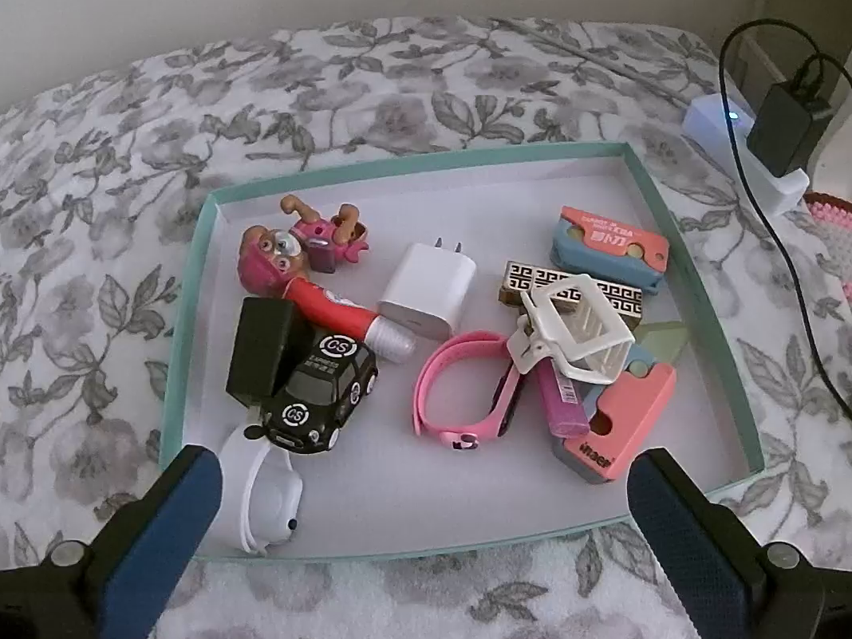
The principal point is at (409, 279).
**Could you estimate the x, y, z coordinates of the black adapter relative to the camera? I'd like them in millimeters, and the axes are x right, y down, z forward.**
(255, -126, 250)

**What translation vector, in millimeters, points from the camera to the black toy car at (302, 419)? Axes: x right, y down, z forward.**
(-51, 48, 203)

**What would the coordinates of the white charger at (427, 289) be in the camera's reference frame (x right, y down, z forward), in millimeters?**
(3, -9, 253)

